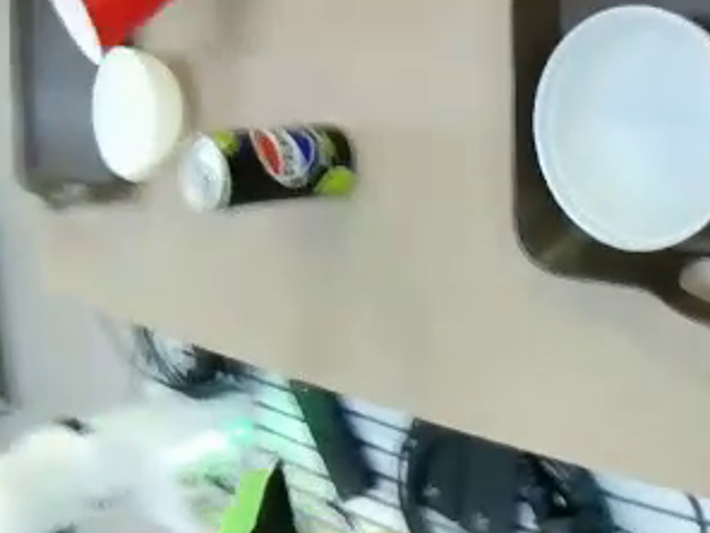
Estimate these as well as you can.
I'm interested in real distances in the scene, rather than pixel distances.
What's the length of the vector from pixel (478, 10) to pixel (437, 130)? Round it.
about 8 cm
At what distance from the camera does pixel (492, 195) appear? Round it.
about 53 cm
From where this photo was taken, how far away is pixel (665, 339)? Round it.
about 46 cm
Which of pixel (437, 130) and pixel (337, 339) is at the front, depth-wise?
pixel (437, 130)
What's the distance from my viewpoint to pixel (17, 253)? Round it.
about 358 cm
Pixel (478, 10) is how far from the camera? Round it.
about 51 cm
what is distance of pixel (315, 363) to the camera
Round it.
about 69 cm
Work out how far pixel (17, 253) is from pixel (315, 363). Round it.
about 323 cm
